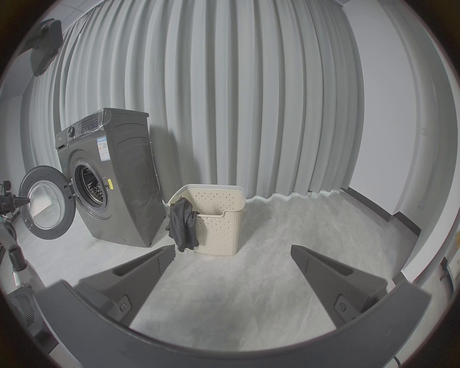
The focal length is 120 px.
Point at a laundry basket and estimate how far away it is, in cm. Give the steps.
Pixel: (219, 205)
Edge pixels: (204, 253), (207, 185)
Apparent size = √((207 - 204)² + (253 - 185)²) = 68 px
True size ≈ 42.3 cm
Depth = focal length × true size / apparent size = 120 × 42.3 / 68 = 74.6 cm
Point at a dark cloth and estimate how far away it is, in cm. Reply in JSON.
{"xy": [182, 219], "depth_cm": 52.3}
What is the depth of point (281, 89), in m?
0.843
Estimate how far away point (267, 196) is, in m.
1.265
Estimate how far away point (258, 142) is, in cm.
105.9
